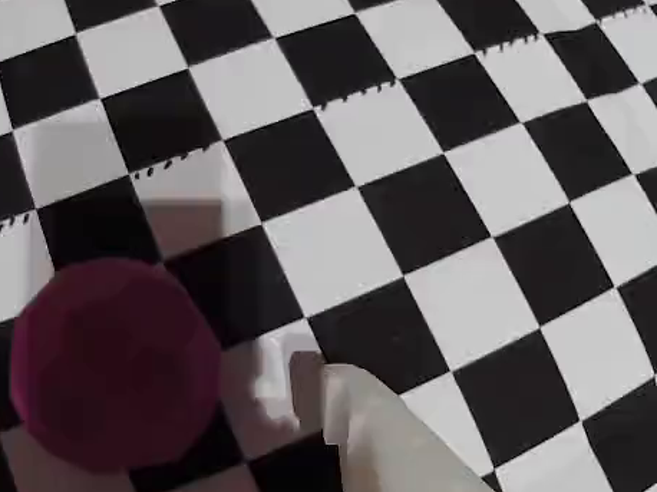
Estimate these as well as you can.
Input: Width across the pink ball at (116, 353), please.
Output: 3.1 centimeters
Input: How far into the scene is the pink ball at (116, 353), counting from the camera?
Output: 11.0 centimeters
